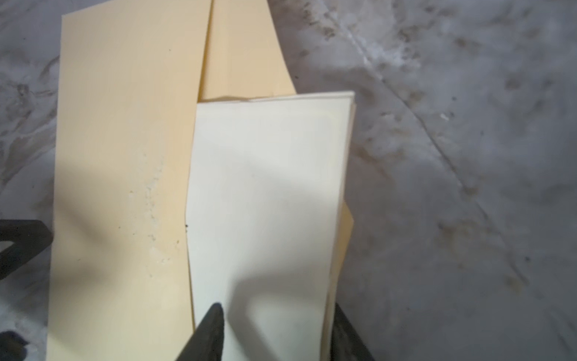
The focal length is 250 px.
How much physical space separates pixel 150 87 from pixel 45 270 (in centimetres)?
11.6

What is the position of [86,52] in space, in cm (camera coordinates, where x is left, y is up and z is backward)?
(11.5, 6.8, -13.2)

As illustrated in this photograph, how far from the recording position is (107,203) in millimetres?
125

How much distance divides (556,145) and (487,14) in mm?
48

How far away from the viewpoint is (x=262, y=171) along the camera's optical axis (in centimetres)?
9.1

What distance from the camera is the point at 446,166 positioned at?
9.3cm

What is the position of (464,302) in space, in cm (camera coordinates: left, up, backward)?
(-6.0, -3.9, -9.1)

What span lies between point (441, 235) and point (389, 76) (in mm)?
58

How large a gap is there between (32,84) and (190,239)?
0.145 m

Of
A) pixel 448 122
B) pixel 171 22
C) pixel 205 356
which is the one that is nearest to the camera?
pixel 205 356

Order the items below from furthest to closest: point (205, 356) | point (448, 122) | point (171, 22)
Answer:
point (171, 22), point (448, 122), point (205, 356)

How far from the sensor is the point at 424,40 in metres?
0.095

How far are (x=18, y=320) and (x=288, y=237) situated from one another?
0.178 meters

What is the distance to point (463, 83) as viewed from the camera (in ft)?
0.303

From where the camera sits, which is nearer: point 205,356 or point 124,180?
point 205,356

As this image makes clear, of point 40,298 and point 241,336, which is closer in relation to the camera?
point 241,336

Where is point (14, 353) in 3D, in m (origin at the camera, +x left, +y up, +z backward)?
(0.102, -0.060, -0.088)

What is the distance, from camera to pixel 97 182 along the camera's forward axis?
12.7cm

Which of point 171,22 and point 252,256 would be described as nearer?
point 252,256

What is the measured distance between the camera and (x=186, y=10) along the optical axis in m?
0.117

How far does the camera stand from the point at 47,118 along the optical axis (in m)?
0.140

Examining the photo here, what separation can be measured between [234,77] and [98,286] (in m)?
0.122

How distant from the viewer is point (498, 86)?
3.54 inches
